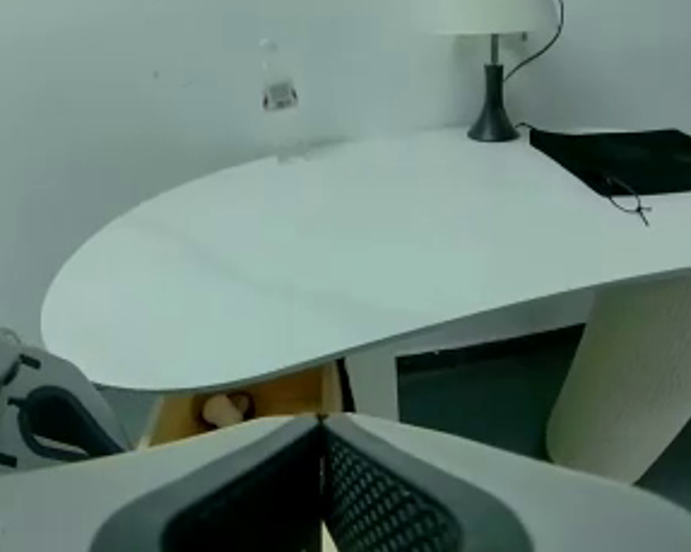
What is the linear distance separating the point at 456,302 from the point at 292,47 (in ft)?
1.971

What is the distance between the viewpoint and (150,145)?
0.717 meters

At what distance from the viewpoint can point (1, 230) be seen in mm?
809

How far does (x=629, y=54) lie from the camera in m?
0.619

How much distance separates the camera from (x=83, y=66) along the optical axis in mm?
602

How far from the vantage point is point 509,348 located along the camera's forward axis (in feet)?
3.728

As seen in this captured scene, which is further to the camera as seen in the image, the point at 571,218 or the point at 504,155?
the point at 504,155

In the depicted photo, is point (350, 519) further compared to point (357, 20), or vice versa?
point (357, 20)

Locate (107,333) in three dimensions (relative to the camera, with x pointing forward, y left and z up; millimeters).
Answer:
(326, 238, -62)

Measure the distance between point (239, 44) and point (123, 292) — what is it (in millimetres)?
531

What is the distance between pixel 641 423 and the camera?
59.4cm

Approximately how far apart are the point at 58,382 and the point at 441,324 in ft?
0.931

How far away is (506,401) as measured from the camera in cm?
103.4

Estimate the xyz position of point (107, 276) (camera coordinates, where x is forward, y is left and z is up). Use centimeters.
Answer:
(42.0, 30.7, -0.5)

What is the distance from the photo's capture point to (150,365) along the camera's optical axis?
0.940 feet

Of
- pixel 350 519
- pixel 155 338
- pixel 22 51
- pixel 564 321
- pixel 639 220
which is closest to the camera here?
pixel 350 519

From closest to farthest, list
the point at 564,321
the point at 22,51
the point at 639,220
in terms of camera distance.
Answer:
1. the point at 639,220
2. the point at 22,51
3. the point at 564,321

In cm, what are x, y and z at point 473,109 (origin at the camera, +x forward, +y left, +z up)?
(70.7, -27.5, 34.9)

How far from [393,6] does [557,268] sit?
0.586 m

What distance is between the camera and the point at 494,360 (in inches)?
45.64

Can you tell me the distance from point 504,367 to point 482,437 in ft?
0.861

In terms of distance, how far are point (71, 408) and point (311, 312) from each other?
0.202 m

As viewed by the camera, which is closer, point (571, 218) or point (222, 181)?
point (571, 218)
